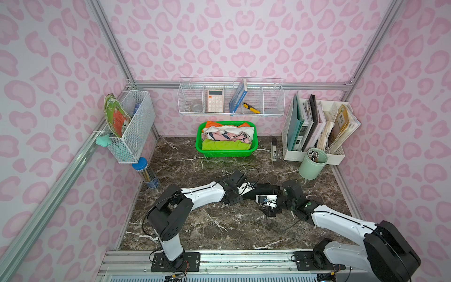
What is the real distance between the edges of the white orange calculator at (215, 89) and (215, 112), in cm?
12.9
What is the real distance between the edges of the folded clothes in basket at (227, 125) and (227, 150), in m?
0.169
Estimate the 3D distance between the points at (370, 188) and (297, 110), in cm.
53.8
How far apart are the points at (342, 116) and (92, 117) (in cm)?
124.5
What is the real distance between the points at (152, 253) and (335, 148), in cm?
110.9
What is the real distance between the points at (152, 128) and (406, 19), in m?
1.385
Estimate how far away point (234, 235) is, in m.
0.823
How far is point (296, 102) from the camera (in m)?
0.965
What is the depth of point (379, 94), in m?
0.822
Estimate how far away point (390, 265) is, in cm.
40.5
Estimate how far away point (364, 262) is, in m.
0.483
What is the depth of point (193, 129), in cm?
123.3
